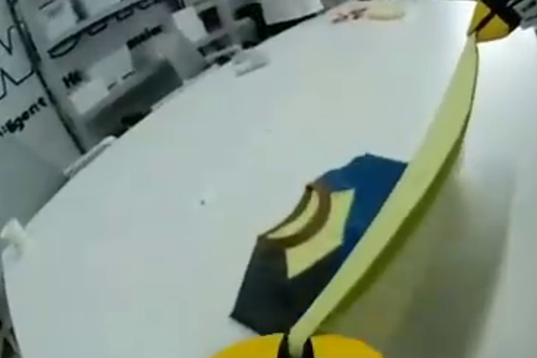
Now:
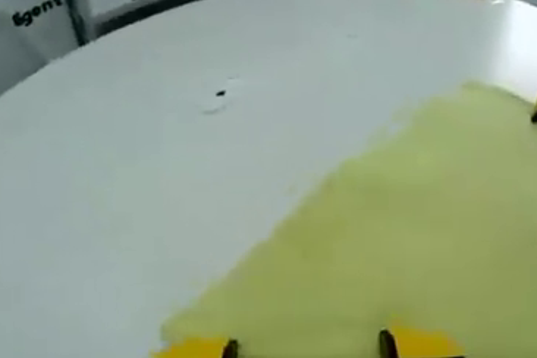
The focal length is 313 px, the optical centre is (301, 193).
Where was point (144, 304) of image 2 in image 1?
[193, 304]
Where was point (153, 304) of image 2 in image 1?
[196, 303]
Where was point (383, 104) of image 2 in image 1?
[285, 188]
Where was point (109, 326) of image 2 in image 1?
[181, 316]
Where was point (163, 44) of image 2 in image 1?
[158, 159]
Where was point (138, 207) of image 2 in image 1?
[180, 269]
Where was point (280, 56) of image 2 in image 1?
[232, 162]
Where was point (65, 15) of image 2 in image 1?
[53, 115]
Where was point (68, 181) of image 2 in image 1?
[138, 264]
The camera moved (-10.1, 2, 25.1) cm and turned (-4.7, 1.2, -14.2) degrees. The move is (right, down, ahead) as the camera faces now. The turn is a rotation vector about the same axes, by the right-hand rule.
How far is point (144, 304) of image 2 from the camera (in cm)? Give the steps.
In image 1: (193, 304)
Lens distortion: too large to triangulate
Depth ≈ 13.7 cm
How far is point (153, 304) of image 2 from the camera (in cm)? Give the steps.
In image 1: (196, 303)
Lens distortion: too large to triangulate
Depth ≈ 13.7 cm
